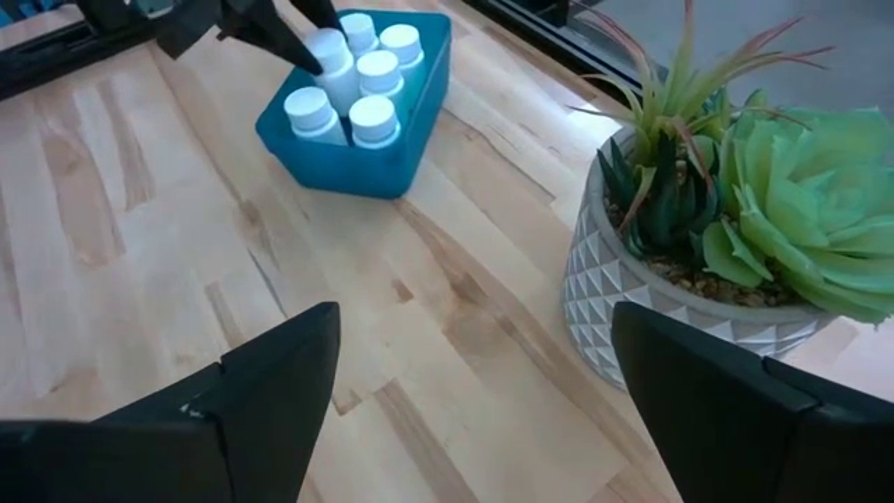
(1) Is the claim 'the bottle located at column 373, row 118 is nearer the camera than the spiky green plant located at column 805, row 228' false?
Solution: yes
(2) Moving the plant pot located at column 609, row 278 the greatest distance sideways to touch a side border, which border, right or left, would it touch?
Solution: left
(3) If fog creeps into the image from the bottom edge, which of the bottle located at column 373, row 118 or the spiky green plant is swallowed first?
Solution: the spiky green plant
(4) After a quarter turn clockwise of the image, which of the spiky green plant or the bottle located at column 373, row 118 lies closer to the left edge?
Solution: the spiky green plant
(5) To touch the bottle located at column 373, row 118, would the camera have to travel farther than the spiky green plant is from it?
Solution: yes
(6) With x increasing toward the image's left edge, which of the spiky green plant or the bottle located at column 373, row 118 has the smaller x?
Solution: the spiky green plant
